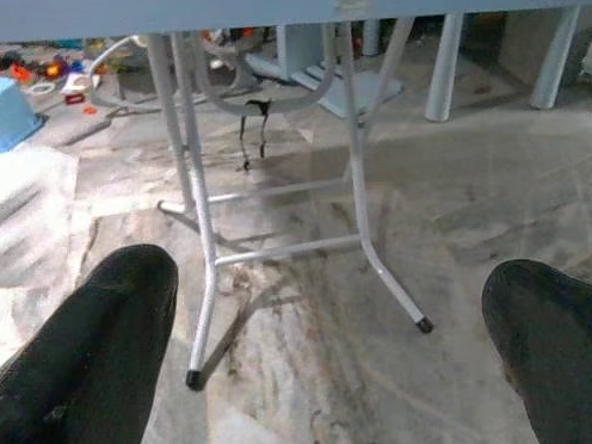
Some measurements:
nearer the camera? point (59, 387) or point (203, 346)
point (59, 387)
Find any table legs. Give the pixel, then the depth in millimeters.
(210, 267), 970mm
